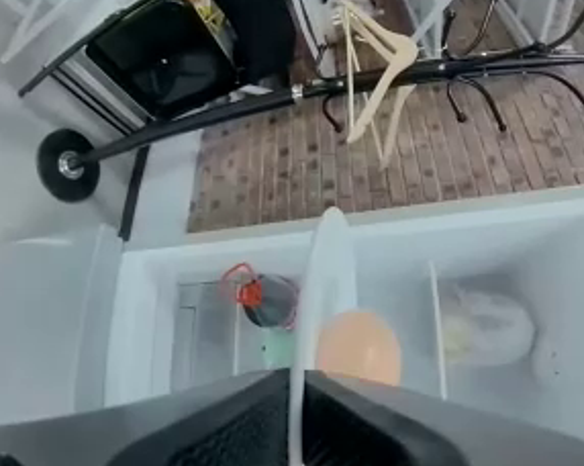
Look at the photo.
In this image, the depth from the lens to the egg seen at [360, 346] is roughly 13.8cm.
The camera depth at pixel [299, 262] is 54.0cm.
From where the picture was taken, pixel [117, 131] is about 132.8cm away.
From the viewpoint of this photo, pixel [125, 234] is 134.5cm away.
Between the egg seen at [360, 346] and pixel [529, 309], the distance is 58.4cm.
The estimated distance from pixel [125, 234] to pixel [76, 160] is 39.9cm.
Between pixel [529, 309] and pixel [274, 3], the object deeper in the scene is pixel [274, 3].
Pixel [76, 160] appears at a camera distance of 108.9cm.
